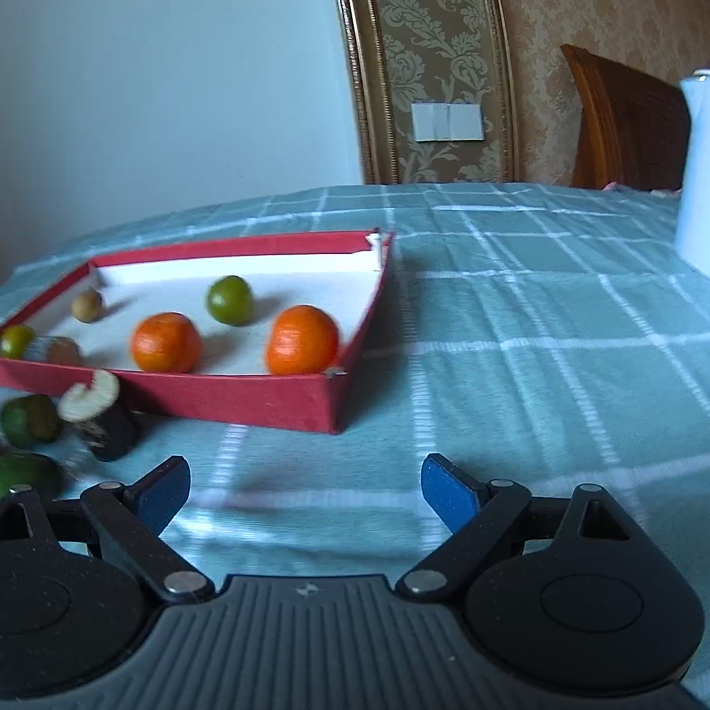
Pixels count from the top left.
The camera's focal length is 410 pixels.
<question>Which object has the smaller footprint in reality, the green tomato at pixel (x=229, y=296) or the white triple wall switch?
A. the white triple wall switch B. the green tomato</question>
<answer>B</answer>
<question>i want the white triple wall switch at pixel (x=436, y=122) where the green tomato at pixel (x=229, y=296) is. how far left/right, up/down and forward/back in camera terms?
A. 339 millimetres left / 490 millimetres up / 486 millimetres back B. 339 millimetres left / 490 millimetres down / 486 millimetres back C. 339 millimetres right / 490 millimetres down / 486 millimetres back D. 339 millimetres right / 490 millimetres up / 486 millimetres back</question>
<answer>B</answer>
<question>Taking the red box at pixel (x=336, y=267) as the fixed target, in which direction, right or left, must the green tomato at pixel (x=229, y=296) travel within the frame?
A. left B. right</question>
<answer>B</answer>
